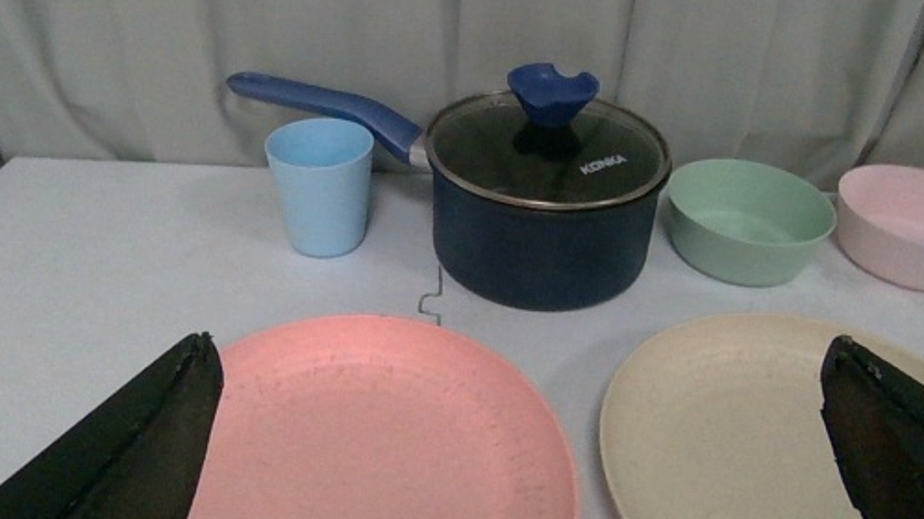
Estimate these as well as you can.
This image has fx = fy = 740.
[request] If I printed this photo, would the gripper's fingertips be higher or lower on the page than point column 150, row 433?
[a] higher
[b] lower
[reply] a
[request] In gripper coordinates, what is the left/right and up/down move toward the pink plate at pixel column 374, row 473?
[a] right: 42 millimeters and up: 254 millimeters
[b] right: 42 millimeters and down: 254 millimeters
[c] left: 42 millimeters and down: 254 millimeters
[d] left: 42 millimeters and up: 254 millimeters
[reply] c
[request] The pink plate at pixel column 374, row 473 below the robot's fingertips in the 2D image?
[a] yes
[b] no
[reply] a
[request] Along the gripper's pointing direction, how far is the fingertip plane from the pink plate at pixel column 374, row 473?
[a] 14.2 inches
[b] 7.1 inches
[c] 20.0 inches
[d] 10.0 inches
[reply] b
